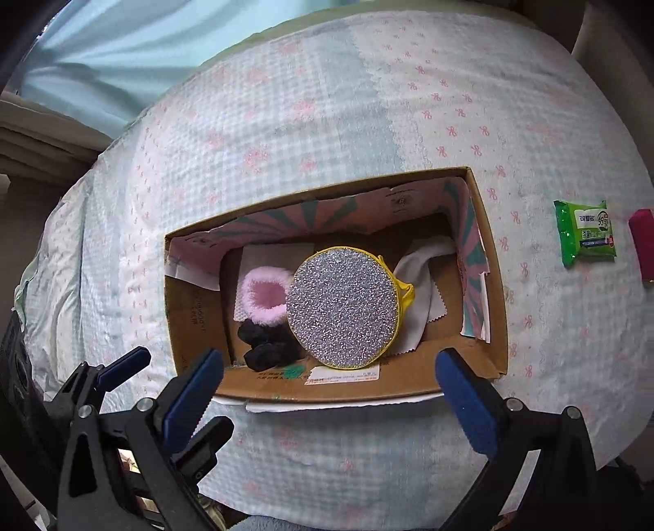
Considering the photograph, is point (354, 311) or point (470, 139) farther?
point (470, 139)

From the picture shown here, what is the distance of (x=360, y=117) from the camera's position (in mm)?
287

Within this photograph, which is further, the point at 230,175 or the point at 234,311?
the point at 230,175

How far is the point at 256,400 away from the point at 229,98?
503mm

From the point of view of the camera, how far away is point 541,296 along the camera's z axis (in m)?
0.215

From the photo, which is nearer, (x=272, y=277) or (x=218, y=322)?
(x=272, y=277)

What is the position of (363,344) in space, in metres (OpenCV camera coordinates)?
(0.030, 0.056, 0.211)

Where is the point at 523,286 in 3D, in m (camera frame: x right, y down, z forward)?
(0.224, 0.008, 0.224)

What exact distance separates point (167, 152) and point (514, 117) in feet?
2.079

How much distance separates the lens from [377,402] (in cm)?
17.1

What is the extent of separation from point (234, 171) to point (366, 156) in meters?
0.201

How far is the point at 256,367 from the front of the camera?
252 mm

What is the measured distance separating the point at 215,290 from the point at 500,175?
0.388m

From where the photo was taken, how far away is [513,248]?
0.230 meters

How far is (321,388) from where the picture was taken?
0.648ft

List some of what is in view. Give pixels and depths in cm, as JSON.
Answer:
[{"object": "cardboard box", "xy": [491, 262], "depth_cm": 15.7}]

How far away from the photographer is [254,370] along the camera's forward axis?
256mm

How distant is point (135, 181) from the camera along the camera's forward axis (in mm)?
438
